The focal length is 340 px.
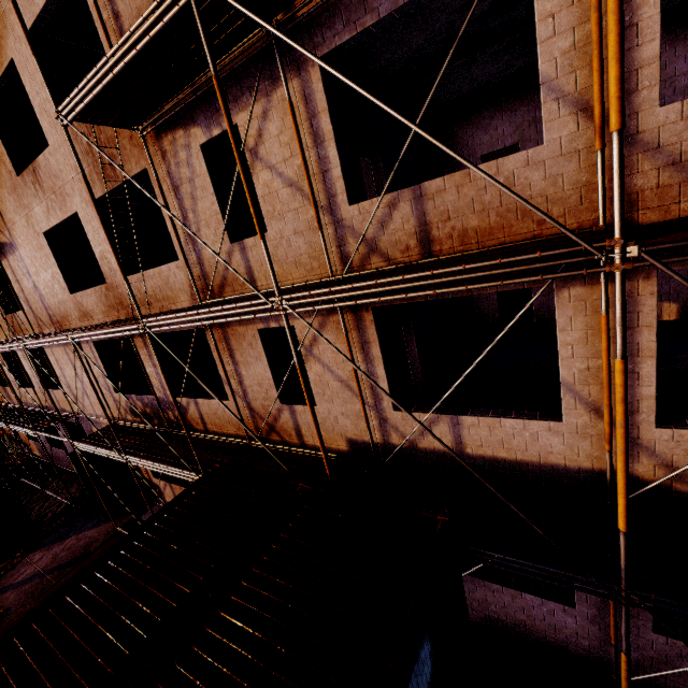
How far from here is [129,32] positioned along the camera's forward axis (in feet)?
15.8

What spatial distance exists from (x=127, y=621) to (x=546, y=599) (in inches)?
286

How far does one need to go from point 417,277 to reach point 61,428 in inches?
885

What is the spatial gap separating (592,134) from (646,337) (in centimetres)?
262

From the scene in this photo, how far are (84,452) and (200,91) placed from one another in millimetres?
16389

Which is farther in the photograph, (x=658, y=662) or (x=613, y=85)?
(x=658, y=662)

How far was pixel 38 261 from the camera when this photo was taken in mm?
12906

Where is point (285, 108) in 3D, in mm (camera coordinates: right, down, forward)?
(-1003, -4041, 5891)

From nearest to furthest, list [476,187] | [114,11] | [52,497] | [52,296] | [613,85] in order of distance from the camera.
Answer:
[613,85]
[476,187]
[114,11]
[52,296]
[52,497]

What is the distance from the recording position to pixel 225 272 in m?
8.05

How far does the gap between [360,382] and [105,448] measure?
32.4 ft

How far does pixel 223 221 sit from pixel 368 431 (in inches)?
217

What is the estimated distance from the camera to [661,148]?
3842 millimetres

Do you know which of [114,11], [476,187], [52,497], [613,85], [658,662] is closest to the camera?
[613,85]

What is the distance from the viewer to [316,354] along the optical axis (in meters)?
7.50

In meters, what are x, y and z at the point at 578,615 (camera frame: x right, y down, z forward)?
(4.43, 5.12, 6.48)

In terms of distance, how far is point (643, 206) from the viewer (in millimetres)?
4082

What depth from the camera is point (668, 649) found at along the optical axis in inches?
230

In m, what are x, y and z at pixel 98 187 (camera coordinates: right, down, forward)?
(-6.70, -4.27, 9.38)

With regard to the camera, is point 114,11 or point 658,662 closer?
point 658,662

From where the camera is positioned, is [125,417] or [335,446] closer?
[335,446]

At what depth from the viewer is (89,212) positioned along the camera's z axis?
1001 cm

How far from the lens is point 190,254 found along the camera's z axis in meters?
8.43
